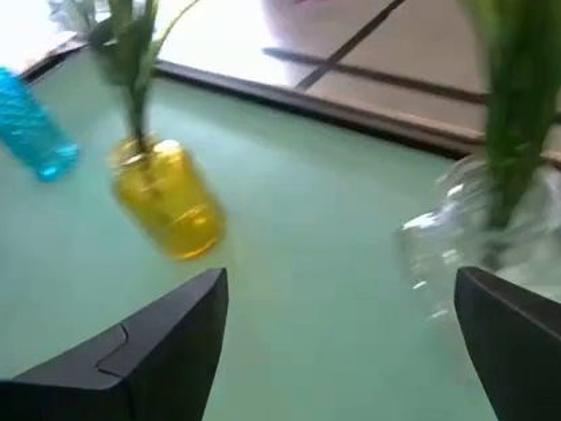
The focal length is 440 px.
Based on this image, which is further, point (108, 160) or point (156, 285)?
point (108, 160)

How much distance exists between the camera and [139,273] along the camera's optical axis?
1.186 feet

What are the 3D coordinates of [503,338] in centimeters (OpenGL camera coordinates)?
(4.5, -2.6, -8.4)

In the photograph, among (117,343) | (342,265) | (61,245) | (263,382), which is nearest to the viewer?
(117,343)

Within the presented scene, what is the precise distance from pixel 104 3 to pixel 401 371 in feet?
0.832

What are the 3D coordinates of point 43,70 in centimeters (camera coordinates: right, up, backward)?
(-35.4, 21.0, -68.3)

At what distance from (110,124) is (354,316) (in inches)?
15.53

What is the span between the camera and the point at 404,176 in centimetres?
34.7

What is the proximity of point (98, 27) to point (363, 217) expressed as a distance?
0.211m

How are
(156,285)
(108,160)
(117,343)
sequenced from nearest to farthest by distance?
(117,343), (156,285), (108,160)

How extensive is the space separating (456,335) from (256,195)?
20.0 cm

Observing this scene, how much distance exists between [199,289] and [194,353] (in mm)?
14

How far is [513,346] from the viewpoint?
8.1 centimetres

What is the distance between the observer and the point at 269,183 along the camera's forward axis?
1.273 ft

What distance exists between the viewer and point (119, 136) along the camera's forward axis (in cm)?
51.2

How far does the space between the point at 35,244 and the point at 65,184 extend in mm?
78

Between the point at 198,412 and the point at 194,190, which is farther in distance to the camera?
the point at 194,190

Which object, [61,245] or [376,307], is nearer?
[376,307]

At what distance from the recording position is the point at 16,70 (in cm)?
68.1

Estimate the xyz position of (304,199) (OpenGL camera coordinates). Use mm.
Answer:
(21, 9, -362)

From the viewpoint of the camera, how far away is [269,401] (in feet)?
0.855

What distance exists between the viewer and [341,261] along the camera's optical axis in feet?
1.025

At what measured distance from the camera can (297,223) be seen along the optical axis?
0.347 metres
